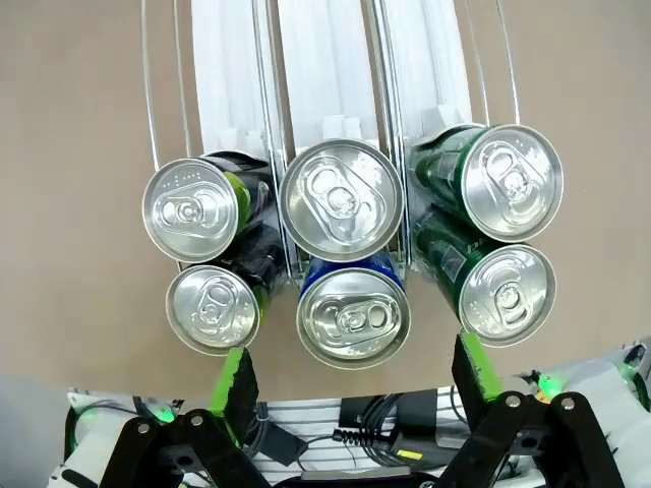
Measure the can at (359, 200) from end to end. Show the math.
Real size: about 5.0 cm
Edge pixels: (279, 200), (403, 200)
Size in the image = 403 - 279 = 124 px
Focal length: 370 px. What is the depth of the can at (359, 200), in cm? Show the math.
Distance from the camera = focal length * real size / size in the image = 370 * 5.0 / 124 = 14.9 cm
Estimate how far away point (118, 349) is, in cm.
33.9
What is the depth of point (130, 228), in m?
0.303
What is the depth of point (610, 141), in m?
0.261
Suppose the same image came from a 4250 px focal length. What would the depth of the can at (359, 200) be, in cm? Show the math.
Distance from the camera = focal length * real size / size in the image = 4250 * 5.0 / 124 = 171.4 cm
